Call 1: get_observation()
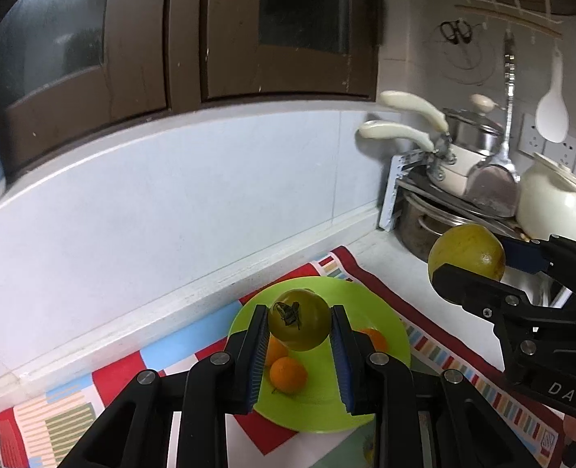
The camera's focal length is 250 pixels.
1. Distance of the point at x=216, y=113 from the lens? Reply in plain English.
Its depth is about 0.252 m.
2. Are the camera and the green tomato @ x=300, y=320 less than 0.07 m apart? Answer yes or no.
no
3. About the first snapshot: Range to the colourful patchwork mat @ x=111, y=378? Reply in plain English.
0.217 m from the camera.
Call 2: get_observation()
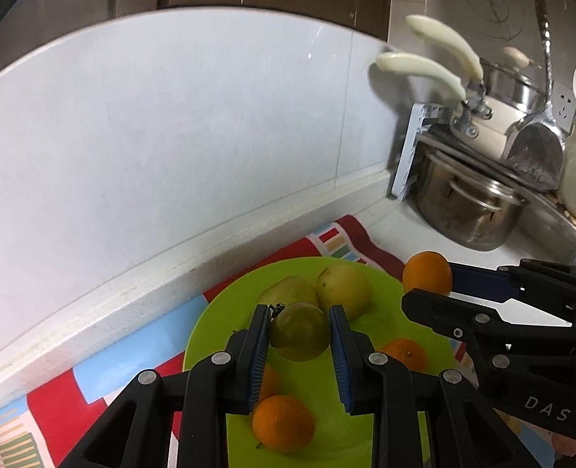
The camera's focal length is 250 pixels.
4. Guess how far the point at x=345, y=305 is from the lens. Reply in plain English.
Roughly 0.187 m.
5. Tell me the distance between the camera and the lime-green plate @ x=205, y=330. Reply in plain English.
0.185 m, roughly.
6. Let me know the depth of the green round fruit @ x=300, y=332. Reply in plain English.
Its depth is about 0.099 m.
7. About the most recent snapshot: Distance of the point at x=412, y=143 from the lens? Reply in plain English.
About 0.311 m.
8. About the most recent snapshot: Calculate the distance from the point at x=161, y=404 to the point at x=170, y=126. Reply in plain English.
roughly 0.161 m
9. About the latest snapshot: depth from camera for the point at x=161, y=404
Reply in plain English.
0.057 m or so.
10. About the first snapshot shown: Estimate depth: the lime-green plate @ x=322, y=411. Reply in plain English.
0.206 m from the camera.
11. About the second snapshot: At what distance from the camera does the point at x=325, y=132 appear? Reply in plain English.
0.251 m.
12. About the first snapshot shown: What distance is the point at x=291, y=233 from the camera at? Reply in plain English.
Maybe 0.377 m.
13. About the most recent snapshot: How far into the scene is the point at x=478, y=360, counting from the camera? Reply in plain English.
The depth is 0.061 m.
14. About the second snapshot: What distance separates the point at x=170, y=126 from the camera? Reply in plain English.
Depth: 0.148 m.
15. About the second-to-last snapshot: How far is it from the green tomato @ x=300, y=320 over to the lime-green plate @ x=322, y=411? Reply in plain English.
Best guess: 0.181 m.
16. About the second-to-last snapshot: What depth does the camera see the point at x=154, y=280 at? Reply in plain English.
Roughly 0.263 m.
